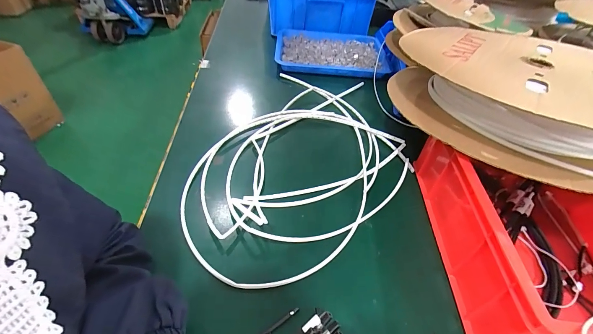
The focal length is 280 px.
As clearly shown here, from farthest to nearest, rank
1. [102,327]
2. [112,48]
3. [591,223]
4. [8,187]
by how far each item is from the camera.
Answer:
[112,48], [591,223], [102,327], [8,187]

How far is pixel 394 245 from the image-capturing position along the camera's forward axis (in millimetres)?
431

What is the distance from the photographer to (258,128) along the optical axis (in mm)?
575

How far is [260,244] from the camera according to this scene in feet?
1.348

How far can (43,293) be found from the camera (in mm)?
187

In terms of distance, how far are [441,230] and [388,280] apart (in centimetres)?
12.7

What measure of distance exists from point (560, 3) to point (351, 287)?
3.020ft

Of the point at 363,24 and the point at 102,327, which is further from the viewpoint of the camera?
the point at 363,24

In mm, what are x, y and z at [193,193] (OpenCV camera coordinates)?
(-168, 43, 454)

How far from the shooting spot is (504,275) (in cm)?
28.8

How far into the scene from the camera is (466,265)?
35.9cm

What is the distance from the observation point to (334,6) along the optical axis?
35.39 inches

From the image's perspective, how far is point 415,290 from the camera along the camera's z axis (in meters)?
0.387

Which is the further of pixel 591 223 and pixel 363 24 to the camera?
pixel 363 24

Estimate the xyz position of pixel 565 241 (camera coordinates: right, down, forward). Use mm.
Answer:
(424, 118, 438)

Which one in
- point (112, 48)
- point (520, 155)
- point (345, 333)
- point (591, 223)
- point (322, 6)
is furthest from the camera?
point (112, 48)

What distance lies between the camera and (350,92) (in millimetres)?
717

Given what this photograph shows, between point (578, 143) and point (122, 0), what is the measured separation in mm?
2864

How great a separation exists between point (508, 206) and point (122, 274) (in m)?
0.545

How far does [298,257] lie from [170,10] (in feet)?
8.968

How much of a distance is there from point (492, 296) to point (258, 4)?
54.48 inches

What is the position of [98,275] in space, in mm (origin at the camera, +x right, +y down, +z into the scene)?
(-199, 109, 279)

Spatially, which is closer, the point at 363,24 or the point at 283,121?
the point at 283,121
